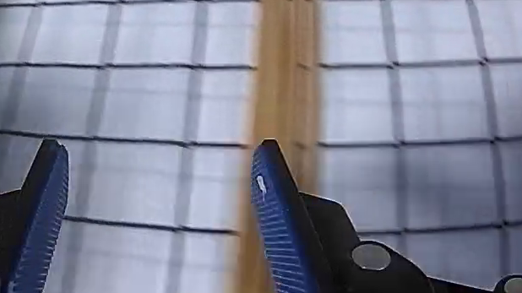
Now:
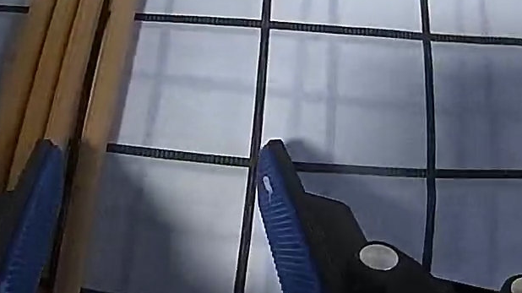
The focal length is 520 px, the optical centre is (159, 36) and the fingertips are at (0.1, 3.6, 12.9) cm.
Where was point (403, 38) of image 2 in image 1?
[480, 143]
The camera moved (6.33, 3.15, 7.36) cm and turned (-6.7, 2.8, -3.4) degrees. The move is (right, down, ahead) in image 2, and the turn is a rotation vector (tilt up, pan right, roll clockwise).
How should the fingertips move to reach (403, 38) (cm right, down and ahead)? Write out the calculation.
In image 1: (480, 143)
Lens distortion: too large to triangulate
Depth ≈ 13.5 cm
Right of the camera ≈ 6.9 cm
Down from the camera ≈ 0.0 cm
From the fingertips = (right, down, depth) - fingertips = (6.9, 0.0, 13.5) - (0.1, 3.6, 12.9) = (6.8, -3.6, 0.6) cm
If I closed now, would that point be between the fingertips? no
